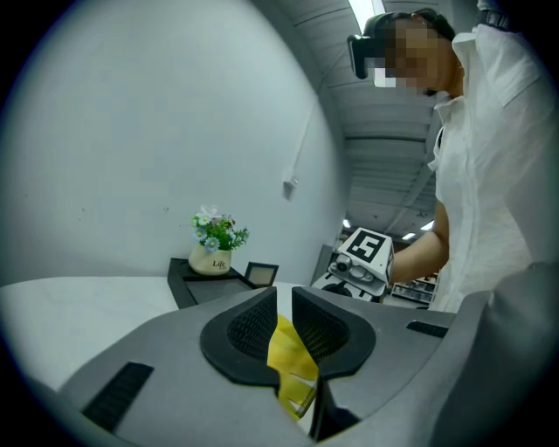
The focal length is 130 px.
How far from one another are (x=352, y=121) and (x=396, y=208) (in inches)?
106.09

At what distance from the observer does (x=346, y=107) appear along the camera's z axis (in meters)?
1.137

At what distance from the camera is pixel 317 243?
4.576 feet

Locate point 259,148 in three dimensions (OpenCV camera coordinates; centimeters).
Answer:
(-10.2, -33.9, 55.0)

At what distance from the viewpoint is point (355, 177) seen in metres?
2.416

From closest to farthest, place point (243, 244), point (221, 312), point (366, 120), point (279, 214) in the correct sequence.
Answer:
1. point (221, 312)
2. point (243, 244)
3. point (279, 214)
4. point (366, 120)

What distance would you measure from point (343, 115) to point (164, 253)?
2.013 metres

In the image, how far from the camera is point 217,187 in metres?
0.440

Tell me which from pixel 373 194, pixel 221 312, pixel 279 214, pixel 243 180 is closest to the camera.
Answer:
pixel 221 312

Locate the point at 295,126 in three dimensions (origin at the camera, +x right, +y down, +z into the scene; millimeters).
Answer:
(83, -601, 708)

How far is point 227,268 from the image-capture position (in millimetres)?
378

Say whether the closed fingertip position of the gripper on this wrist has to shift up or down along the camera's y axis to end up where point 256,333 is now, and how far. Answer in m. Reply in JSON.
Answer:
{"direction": "down", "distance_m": 0.023}

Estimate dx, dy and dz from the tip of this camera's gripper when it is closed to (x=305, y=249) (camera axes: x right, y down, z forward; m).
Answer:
(0.199, 0.183, 1.051)

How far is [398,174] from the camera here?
5.919 ft

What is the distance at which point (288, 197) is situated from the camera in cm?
80.4

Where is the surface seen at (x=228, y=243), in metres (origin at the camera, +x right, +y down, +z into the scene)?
(-0.156, 0.059, 0.364)

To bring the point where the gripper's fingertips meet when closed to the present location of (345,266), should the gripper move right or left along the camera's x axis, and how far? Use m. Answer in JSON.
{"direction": "right", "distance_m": 0.097}

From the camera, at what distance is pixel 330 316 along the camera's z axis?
6.2 cm

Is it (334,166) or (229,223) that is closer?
(229,223)

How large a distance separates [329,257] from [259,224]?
3.852ft

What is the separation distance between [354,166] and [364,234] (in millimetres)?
2486

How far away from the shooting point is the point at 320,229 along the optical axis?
137.6 centimetres

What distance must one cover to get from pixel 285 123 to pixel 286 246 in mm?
770

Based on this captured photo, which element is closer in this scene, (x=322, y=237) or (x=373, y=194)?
(x=322, y=237)

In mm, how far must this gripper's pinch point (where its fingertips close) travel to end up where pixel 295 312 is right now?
24

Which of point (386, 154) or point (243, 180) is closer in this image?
point (243, 180)

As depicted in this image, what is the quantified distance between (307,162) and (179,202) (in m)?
0.824
